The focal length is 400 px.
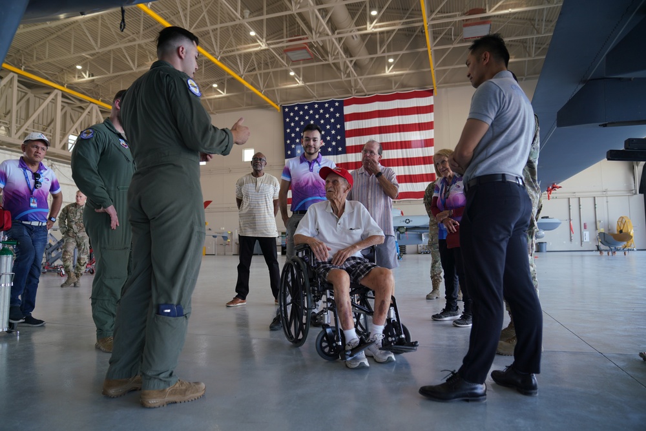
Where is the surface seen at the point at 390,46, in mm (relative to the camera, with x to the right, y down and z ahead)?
(2761, -6897, 16438)

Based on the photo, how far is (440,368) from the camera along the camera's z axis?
79.4 inches

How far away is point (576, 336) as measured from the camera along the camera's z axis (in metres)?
2.61

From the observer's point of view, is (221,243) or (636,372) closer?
(636,372)

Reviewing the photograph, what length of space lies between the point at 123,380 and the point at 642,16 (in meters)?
3.52

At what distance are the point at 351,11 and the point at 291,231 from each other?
12986mm

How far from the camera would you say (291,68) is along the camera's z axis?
15.0m

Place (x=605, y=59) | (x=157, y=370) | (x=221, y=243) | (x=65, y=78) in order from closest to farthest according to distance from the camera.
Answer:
(x=157, y=370) → (x=605, y=59) → (x=65, y=78) → (x=221, y=243)

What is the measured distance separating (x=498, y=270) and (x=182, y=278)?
4.19 ft

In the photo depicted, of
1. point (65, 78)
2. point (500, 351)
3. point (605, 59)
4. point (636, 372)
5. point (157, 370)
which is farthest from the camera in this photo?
point (65, 78)

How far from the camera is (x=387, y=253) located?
2.90m

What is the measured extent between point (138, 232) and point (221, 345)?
1.10 metres

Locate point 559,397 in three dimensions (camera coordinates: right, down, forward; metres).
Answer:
(0.95, 0.74, 1.62)

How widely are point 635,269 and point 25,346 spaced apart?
9223 millimetres

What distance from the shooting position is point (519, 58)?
14.7m

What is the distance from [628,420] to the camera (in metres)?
1.39

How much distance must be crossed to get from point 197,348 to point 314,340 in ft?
2.50

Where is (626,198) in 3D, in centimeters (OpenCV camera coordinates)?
(1281, -74, 1694)

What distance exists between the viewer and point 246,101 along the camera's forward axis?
64.1 ft

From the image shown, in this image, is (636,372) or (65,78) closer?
(636,372)

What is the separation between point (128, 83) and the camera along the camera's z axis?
17078mm

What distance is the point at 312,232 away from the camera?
2.51m

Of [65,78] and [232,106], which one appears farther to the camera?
[232,106]
